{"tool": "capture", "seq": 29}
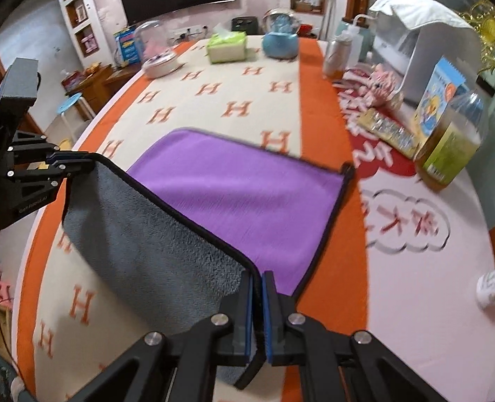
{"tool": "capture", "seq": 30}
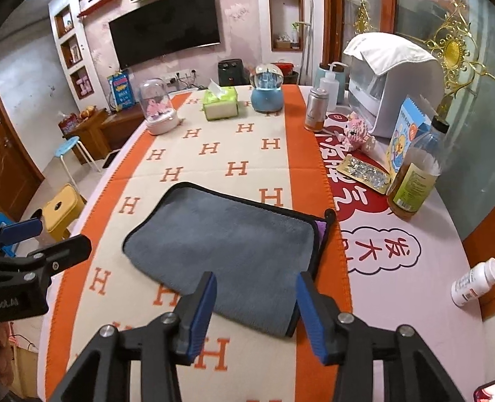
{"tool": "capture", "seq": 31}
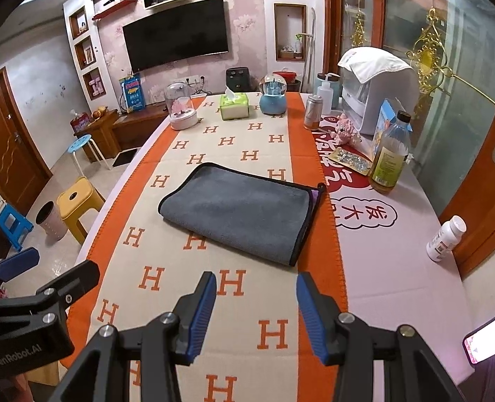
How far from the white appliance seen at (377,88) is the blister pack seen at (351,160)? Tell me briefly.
About 25.4cm apart.
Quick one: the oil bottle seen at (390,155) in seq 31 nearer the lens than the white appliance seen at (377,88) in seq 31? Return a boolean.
True
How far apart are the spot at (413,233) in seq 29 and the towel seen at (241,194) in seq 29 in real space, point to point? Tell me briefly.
roughly 22.8cm
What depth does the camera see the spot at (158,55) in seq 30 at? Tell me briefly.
About 163.2cm from the camera.
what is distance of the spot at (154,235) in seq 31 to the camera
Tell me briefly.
40.9cm from the camera.
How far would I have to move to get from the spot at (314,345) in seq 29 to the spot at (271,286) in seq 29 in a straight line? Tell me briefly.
Around 4.5cm, point to point.
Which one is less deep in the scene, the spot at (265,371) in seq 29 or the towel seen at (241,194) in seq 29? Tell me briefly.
Going with the spot at (265,371) in seq 29.
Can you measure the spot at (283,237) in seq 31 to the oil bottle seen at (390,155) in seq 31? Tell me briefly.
Straight line: 29.0cm.
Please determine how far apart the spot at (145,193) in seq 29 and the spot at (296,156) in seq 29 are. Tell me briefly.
roughly 18.6cm
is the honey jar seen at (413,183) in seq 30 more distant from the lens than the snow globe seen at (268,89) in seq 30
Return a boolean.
False
